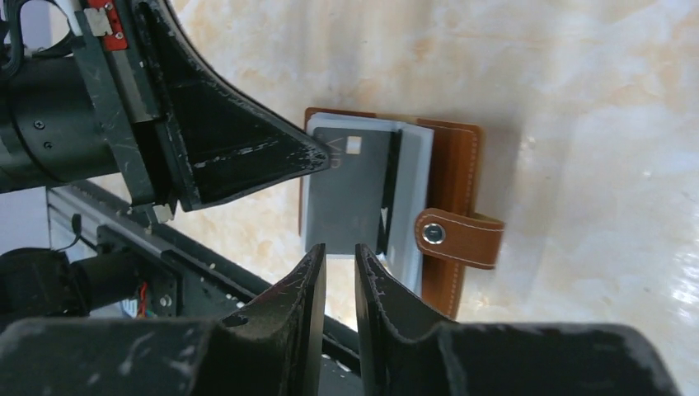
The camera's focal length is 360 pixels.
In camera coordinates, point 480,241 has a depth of 6 inches.
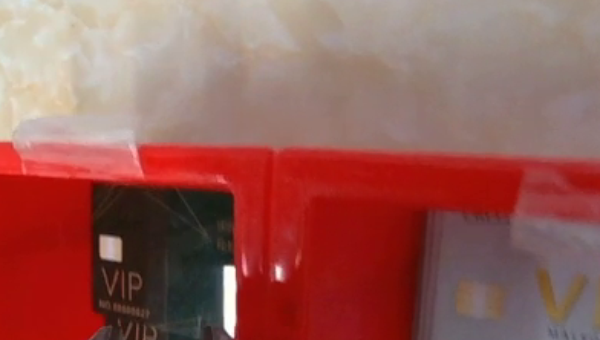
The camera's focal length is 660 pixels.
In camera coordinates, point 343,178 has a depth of 5 inches.
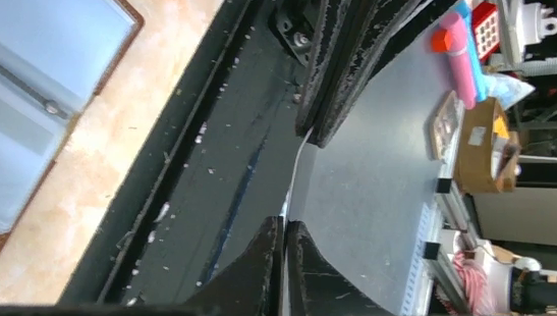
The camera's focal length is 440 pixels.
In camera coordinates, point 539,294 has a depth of 33 inches.
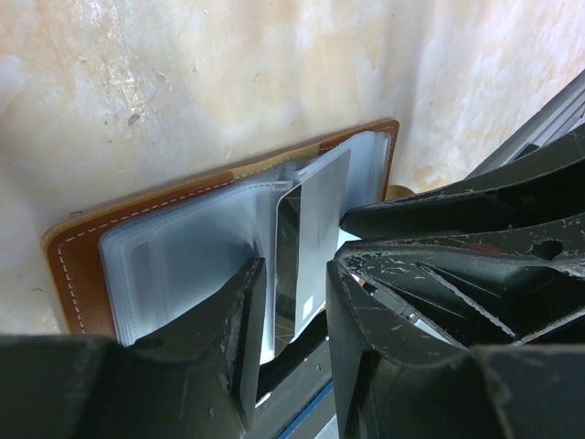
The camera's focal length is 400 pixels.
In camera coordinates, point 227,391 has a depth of 3 inches.
